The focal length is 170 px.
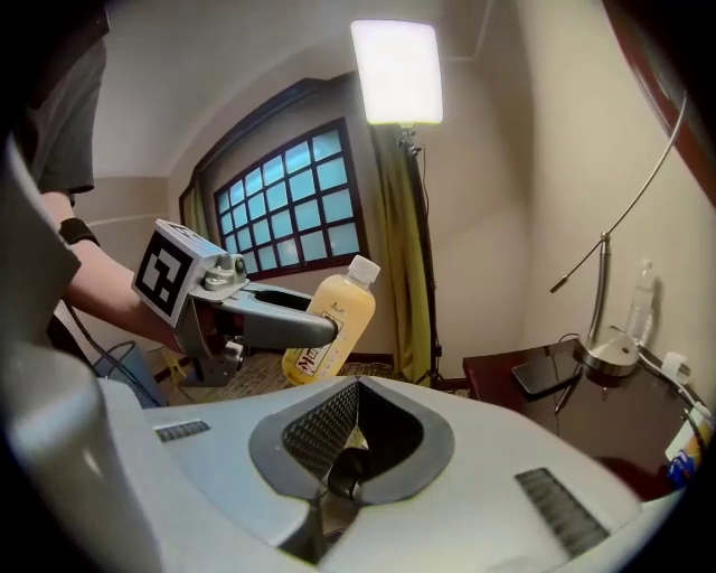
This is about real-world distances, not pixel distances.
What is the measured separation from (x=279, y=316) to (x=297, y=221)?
1.415m

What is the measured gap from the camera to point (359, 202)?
1120 millimetres

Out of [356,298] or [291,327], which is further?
[356,298]

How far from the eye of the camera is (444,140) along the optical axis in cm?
66.1

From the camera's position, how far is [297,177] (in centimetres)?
120.5

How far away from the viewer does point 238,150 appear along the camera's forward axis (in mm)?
1265

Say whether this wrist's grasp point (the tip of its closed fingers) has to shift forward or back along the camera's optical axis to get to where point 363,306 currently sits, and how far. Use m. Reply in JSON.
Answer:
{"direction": "forward", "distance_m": 0.038}

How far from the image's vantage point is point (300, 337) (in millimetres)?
121

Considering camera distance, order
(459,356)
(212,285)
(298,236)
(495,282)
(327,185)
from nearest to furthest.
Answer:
(212,285) → (495,282) → (459,356) → (327,185) → (298,236)

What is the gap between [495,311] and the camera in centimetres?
83.1

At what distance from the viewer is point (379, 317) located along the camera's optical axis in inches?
51.55

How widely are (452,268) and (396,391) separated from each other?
91.9cm

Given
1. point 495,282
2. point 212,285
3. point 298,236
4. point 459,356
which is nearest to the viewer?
point 212,285

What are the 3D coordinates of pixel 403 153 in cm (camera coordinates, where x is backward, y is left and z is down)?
(-74.2, -23.3, -72.2)

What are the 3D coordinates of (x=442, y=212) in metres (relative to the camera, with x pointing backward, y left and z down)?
(-0.780, -0.430, -0.403)

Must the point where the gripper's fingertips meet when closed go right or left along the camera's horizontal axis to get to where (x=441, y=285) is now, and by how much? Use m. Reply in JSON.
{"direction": "right", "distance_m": 0.464}

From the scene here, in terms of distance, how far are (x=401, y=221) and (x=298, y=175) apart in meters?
0.974

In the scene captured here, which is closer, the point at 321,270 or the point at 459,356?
the point at 459,356

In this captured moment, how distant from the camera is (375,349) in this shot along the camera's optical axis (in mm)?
1420

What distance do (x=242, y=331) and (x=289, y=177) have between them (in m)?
1.572

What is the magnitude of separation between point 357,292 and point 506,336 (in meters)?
1.182

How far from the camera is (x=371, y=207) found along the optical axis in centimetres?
110.5

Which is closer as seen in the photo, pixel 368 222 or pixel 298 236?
pixel 368 222

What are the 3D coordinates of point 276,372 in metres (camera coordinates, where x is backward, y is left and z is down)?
(-1.500, 0.827, 0.826)

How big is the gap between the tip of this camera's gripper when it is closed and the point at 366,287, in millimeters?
76

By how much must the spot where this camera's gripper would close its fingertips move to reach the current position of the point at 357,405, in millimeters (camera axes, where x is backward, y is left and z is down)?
(8, -6, 23)

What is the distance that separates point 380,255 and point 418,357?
72.3 centimetres
